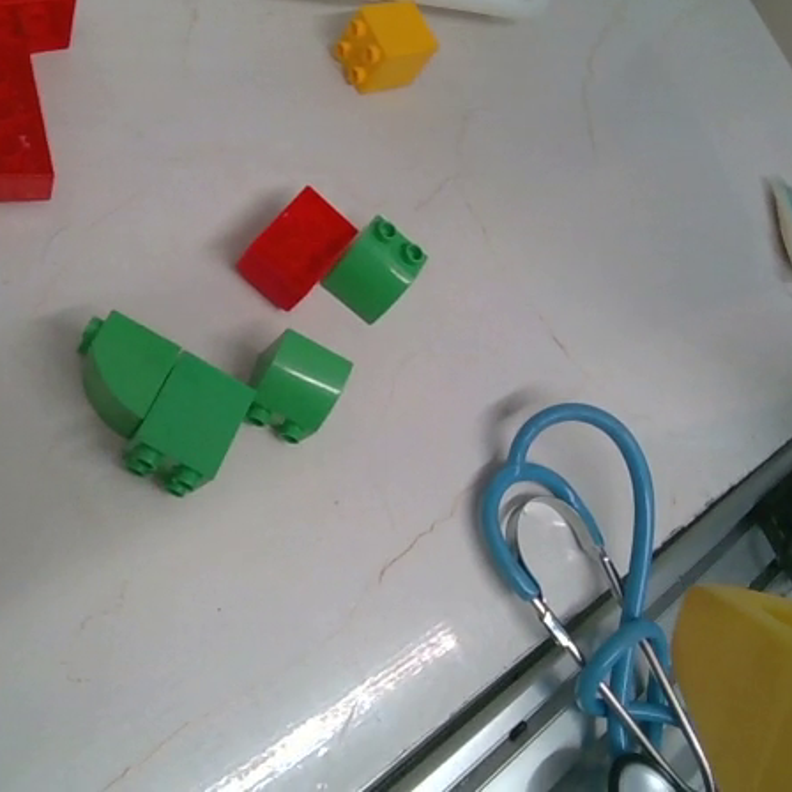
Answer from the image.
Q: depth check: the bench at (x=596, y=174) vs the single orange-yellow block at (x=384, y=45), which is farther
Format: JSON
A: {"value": "bench"}
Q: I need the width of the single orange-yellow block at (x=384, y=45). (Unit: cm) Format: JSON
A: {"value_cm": 4.9}
